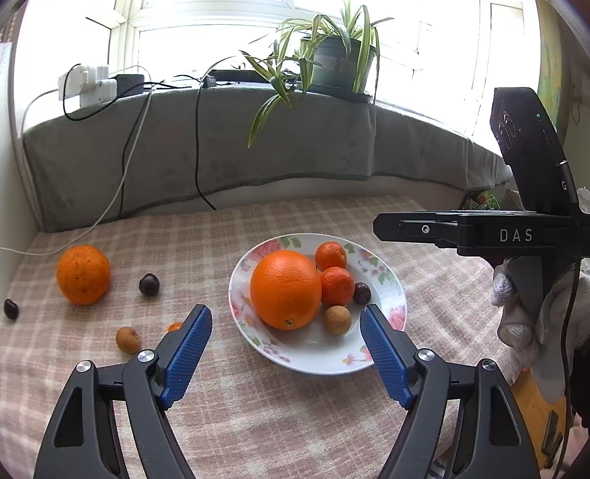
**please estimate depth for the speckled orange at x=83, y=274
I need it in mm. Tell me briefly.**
172mm.

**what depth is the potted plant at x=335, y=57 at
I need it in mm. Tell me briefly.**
Around 316mm.

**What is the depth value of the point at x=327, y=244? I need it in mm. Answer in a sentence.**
It's about 263mm away.

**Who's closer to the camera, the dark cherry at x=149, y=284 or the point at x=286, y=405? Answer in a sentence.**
The point at x=286, y=405 is closer to the camera.

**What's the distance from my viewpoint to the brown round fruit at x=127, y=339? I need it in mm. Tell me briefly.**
Roughly 161mm.

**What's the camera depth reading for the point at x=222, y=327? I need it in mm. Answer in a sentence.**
The depth is 214mm.

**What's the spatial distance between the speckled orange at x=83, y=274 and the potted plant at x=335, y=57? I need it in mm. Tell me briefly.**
Approximately 477mm.

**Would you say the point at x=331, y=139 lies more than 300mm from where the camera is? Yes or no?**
yes

